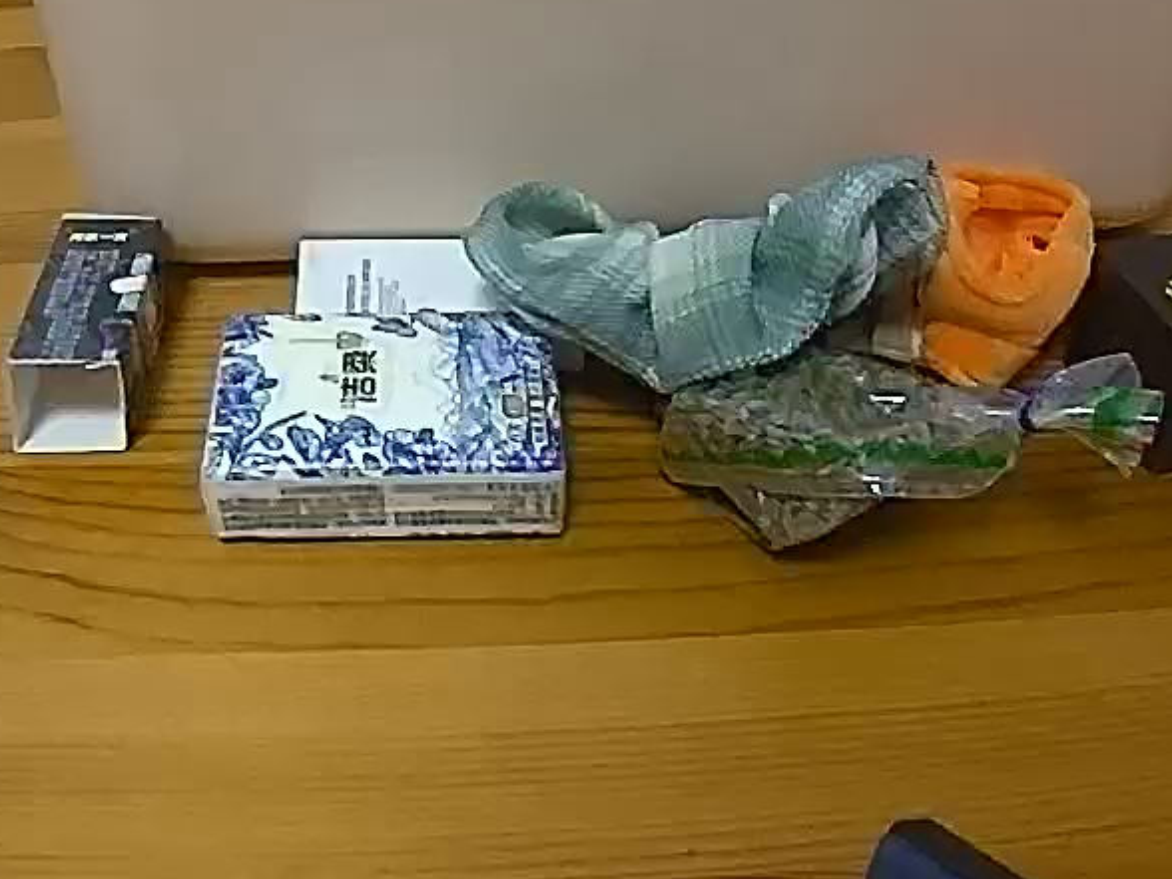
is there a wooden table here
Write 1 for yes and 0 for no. 1
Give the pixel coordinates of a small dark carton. [86, 333]
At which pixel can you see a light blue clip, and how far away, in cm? light blue clip not found
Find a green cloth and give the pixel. [696, 274]
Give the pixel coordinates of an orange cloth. [1009, 254]
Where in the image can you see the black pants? black pants not visible
